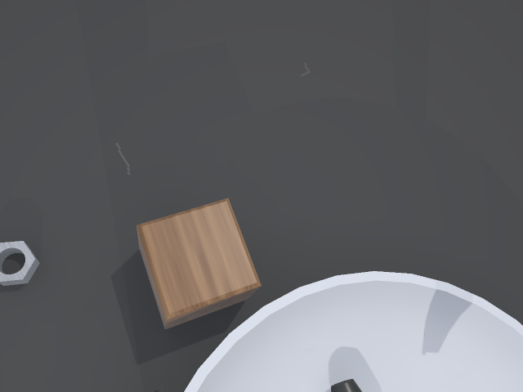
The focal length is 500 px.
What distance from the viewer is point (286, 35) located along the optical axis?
0.728 ft

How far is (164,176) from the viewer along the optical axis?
0.187 metres

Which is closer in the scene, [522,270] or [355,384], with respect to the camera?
[355,384]

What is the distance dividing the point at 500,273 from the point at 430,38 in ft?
0.375

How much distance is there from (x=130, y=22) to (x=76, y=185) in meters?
0.076

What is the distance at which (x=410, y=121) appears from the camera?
0.717 ft

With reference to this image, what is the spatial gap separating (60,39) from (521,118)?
0.206 metres

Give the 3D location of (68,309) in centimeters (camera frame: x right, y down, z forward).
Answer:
(-6.4, 3.8, 16.4)

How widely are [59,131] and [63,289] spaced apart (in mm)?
60

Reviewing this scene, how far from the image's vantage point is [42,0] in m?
0.204

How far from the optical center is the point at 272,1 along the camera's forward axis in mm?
227

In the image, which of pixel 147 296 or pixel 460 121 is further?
pixel 460 121

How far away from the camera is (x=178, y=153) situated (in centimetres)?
19.2

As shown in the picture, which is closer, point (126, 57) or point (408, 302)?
point (408, 302)

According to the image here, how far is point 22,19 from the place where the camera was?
19.9 cm

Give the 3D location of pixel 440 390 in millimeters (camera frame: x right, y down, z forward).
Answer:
(62, 67, 172)

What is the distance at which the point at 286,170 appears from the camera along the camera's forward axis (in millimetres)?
198
